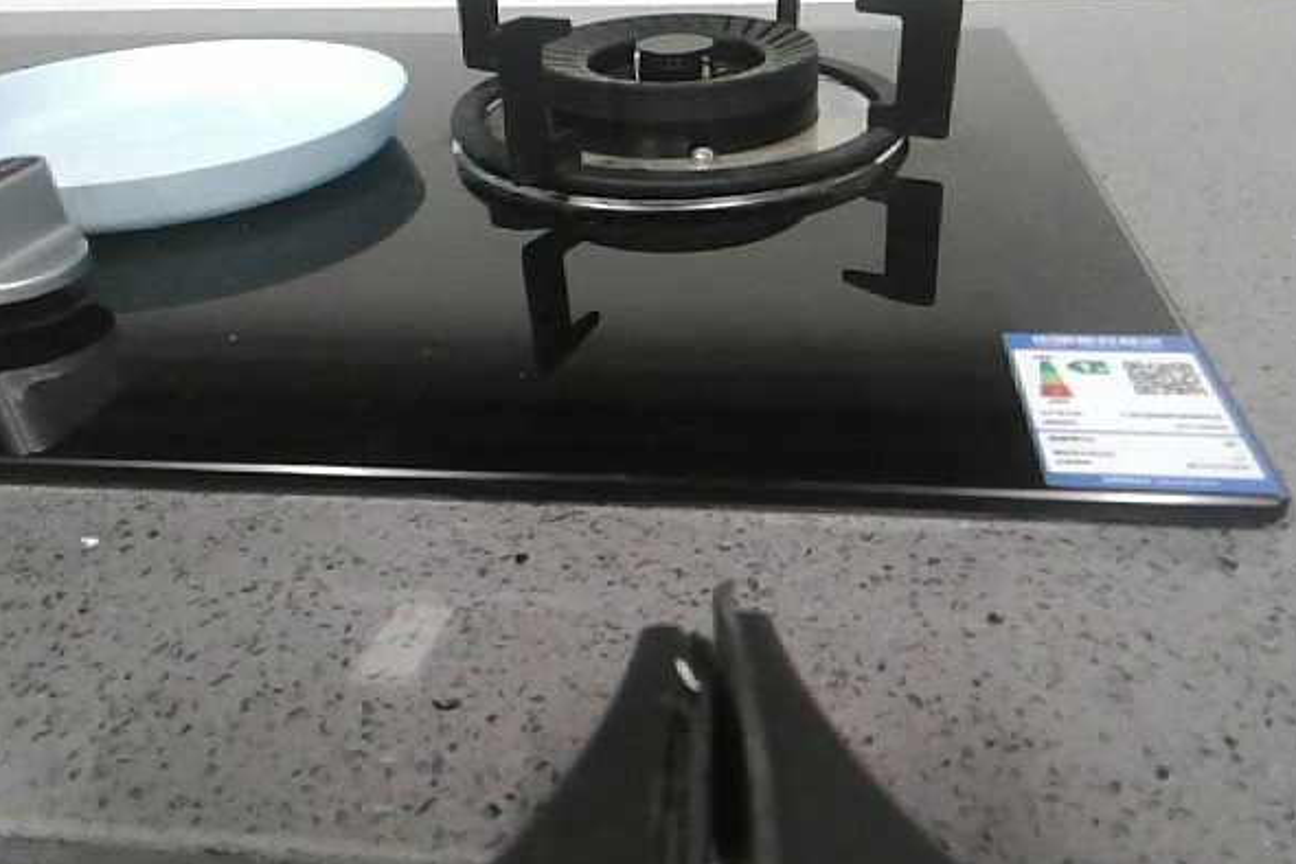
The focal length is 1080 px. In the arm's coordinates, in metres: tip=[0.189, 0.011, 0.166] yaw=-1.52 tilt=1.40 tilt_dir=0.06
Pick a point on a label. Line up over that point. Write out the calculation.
Label: at (1134, 408)
Where the gripper would land: below the picture
Gap right in the picture ≈ 0.094 m
Gap up in the picture ≈ 0.126 m
Picture right, in the arm's axes = (cos(yaw), sin(yaw)) = (cos(-1.52), sin(-1.52)) = (0.051, -0.999)
Picture up, in the arm's axes = (-sin(yaw), cos(yaw)) = (0.999, 0.051)
Move = gap right · picture right + gap up · picture up = 0.094 · (0.051, -0.999) + 0.126 · (0.999, 0.051) = (0.131, -0.087) m
Target = tip + move = (0.189, 0.011) + (0.131, -0.087) = (0.320, -0.076) m
Distance to move = √(0.131² + (-0.087)²) = 0.157 m
Lined up before the move (within 0.02 m)? 0.157 ≥ 0.02, so no
